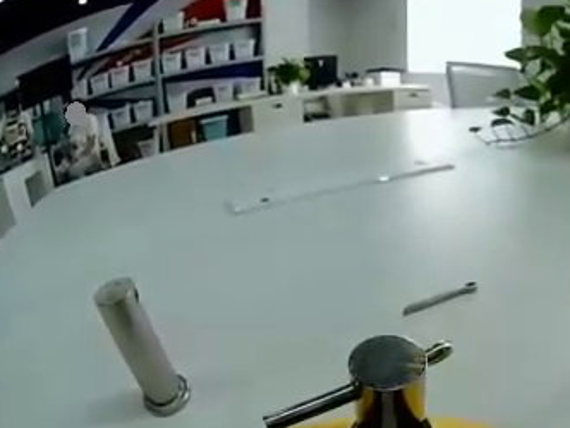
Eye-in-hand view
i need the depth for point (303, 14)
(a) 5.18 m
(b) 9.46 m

a

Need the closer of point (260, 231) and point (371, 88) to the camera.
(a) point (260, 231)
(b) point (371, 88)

a

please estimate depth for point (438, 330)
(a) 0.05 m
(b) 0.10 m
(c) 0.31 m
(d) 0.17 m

d

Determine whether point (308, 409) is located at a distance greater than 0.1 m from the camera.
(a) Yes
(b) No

b

